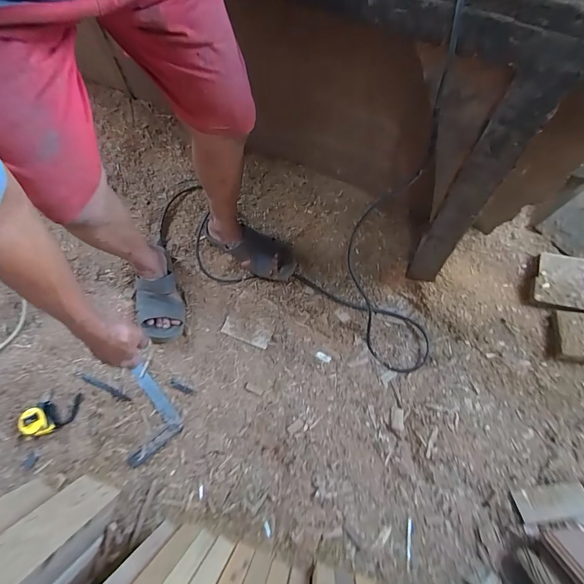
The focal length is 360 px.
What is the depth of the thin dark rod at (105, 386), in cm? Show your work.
Opposite edges: (81, 374), (130, 401)
True span: about 12.7 cm
Span in pixels = sqrt((130 - 81)^2 + (401 - 374)^2) = 56 px
Distance = focal length * true span / span in pixels = 360 * 12.7 / 56 = 81.6 cm
